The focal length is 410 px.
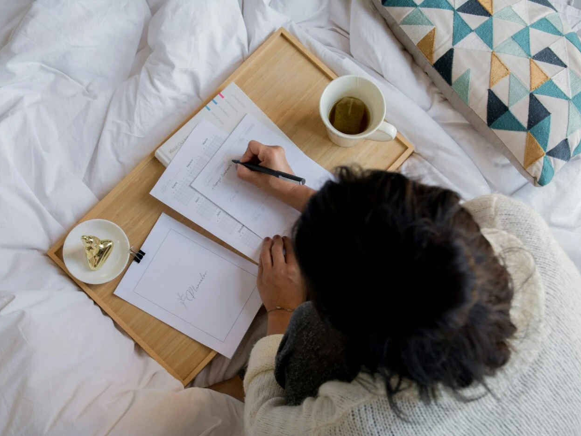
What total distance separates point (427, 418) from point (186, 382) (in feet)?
1.56

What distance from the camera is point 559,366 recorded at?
47 centimetres

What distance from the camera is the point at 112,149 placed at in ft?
2.72

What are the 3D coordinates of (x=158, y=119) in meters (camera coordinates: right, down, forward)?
(-0.27, -0.20, 0.84)

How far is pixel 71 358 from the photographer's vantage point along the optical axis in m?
0.69

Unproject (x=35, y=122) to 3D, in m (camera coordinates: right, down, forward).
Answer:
(-0.50, -0.19, 0.81)

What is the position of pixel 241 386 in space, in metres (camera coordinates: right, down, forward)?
(-0.10, 0.34, 0.84)

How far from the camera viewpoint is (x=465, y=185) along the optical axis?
2.85 feet

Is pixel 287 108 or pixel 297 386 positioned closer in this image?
pixel 297 386

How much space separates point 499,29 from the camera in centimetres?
83

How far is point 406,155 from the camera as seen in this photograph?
831 millimetres

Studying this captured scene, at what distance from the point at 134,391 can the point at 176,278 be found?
20 cm

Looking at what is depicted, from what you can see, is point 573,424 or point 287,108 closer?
point 573,424

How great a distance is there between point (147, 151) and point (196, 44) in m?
0.24

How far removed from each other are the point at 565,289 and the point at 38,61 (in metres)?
0.99

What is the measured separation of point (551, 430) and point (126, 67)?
975mm

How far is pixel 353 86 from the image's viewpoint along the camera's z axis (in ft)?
2.41

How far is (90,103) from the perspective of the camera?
844 mm

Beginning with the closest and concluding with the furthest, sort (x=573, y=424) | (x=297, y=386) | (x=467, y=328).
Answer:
(x=467, y=328) < (x=573, y=424) < (x=297, y=386)

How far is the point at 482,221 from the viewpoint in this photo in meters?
0.59

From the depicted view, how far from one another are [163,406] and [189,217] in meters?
0.33

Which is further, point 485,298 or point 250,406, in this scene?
point 250,406

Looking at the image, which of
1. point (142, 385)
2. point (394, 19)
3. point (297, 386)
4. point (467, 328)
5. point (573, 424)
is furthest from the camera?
point (394, 19)
